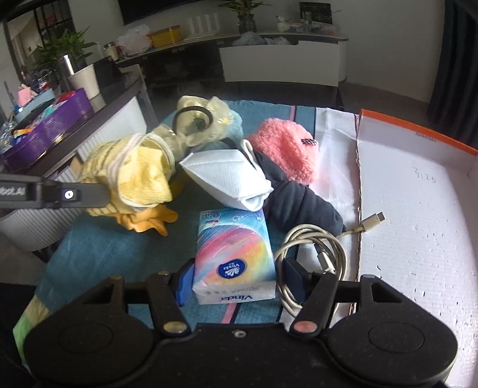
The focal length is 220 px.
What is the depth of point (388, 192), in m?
0.214
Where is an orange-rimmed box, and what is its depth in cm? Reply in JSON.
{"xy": [418, 239], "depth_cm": 17.0}
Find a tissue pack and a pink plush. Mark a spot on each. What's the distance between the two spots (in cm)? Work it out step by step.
Tissue pack: pixel (233, 257), depth ≈ 11.8 cm
Pink plush: pixel (287, 149), depth ≈ 21.2 cm
Difference across the image ≈ 9.8 cm
Depth difference = 21.2 − 11.8 = 9.4 cm
Total distance = √(difference across the image² + depth difference²) = √(9.8² + 9.4²) = 13.6 cm
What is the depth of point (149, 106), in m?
0.677
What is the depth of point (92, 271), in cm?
20.0
